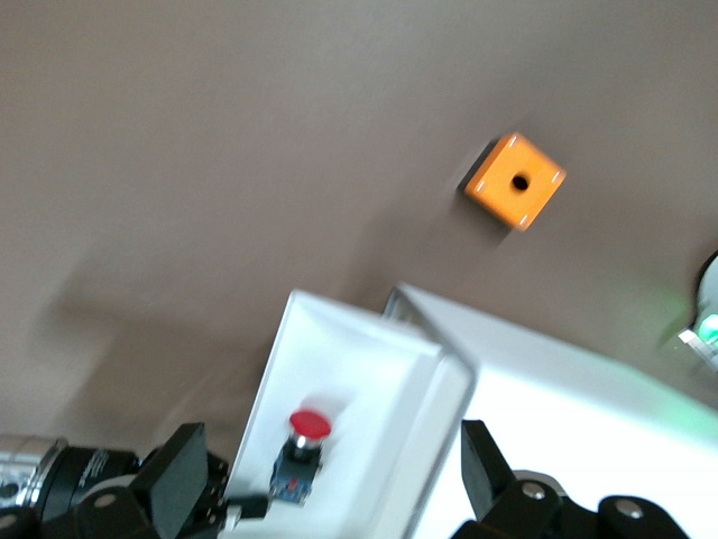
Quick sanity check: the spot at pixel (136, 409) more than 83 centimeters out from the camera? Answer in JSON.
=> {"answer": false}
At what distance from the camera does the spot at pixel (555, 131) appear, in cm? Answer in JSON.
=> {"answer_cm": 52.7}
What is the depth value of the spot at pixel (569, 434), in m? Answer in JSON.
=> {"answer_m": 0.295}
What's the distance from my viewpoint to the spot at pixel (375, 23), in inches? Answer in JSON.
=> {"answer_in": 19.0}
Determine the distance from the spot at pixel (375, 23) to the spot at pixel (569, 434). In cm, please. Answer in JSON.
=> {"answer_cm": 44.9}
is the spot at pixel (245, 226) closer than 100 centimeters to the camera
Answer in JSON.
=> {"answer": true}
